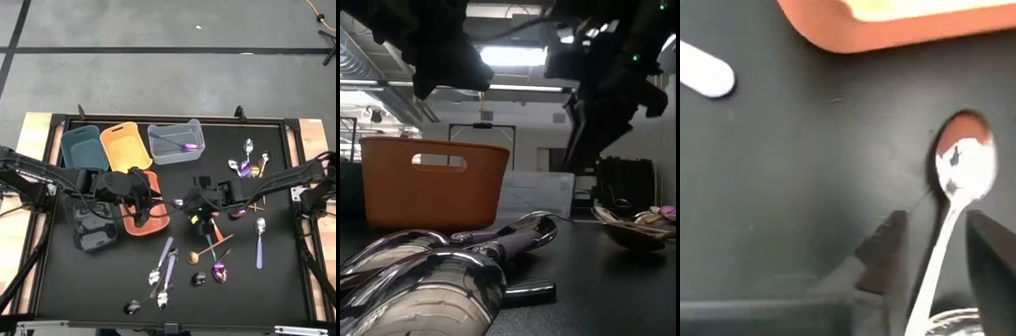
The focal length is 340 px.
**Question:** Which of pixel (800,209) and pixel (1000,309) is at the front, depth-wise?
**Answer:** Pixel (1000,309).

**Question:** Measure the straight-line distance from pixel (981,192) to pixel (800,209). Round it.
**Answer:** 9 centimeters.

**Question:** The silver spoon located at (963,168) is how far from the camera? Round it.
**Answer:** 17 centimeters.

